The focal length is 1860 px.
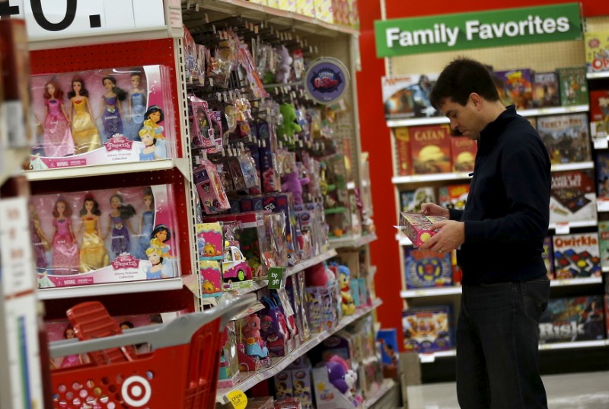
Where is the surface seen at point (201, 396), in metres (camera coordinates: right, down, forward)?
(-0.27, 0.49, 4.77)

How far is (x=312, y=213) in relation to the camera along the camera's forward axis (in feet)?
32.4

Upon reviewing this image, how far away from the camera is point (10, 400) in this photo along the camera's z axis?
3.09m

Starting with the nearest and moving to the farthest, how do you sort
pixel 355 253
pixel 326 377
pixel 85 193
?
pixel 85 193, pixel 326 377, pixel 355 253

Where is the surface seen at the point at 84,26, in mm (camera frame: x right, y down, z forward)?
(-771, -626, 6516)

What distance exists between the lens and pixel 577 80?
14.1 m

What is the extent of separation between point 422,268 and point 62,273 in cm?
775

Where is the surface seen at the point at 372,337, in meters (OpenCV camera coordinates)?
(0.44, 0.86, 11.99)

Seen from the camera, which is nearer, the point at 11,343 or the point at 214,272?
the point at 11,343

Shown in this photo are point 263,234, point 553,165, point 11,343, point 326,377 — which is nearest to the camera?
point 11,343

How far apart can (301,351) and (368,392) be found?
8.31 ft

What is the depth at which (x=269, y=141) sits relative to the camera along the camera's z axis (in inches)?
359

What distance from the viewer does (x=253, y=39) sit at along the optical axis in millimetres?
9437

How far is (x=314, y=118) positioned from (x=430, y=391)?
3490 mm

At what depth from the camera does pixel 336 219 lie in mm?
11500

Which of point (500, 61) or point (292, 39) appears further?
point (500, 61)

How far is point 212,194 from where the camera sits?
7.36 metres

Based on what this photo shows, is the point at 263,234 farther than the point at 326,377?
No

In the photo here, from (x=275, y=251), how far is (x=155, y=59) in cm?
198

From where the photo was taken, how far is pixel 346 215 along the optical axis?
37.7 feet

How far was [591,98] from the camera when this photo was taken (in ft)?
46.1

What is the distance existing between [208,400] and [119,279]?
72.3 inches

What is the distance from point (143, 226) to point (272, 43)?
4075mm
